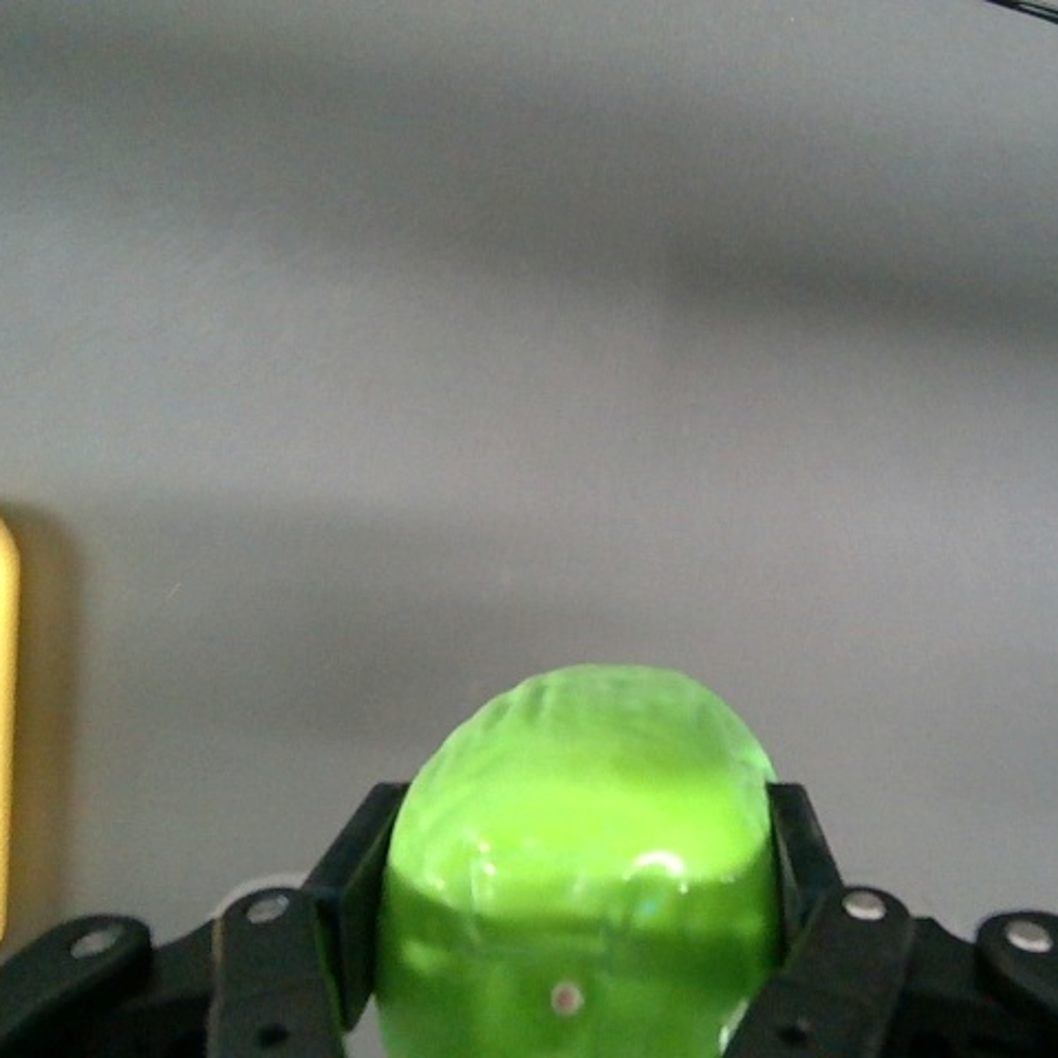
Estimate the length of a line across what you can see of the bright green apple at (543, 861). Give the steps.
True size ~ 5.8 cm
Endpoints: (386, 861), (776, 861)
Size in the image = 776 - 386 = 390 px
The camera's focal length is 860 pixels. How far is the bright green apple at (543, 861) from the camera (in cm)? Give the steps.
Distance from the camera = focal length * true size / size in the image = 860 * 5.8 / 390 = 12.8 cm
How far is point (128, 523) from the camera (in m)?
0.437
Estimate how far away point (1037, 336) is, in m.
0.412
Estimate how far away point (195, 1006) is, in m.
0.102
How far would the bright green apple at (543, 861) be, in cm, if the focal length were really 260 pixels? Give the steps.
Distance from the camera = focal length * true size / size in the image = 260 * 5.8 / 390 = 3.9 cm
